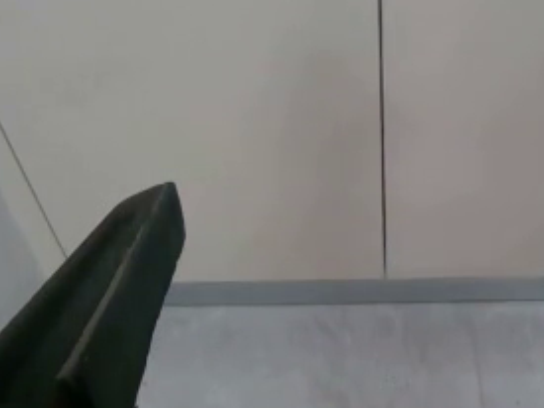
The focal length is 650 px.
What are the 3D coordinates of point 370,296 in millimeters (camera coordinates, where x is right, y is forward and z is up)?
(157, 987, -143)

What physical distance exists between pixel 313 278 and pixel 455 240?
205mm

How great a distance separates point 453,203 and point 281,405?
14.51 inches

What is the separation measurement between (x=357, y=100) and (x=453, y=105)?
105mm

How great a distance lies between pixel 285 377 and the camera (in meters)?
0.918

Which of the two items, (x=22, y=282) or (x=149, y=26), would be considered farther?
(x=22, y=282)

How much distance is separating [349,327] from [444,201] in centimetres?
29.0

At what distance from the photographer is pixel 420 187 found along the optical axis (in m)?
0.762

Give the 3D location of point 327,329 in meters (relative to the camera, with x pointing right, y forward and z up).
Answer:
(0.088, 0.971, -0.190)

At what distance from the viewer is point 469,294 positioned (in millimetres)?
956

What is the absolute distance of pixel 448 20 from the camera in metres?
0.611

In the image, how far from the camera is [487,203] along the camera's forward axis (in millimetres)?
766

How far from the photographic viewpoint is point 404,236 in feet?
2.693

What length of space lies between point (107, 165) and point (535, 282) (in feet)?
2.055

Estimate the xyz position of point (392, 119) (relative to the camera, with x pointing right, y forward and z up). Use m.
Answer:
(0.135, 0.699, 0.094)

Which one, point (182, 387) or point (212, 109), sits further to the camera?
point (182, 387)

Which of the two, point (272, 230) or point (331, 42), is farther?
point (272, 230)

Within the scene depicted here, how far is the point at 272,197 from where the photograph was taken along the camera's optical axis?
79.7 centimetres

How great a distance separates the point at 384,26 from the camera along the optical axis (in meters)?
0.626

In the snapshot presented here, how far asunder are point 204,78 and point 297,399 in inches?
18.13

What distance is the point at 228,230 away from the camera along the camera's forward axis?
84.5cm
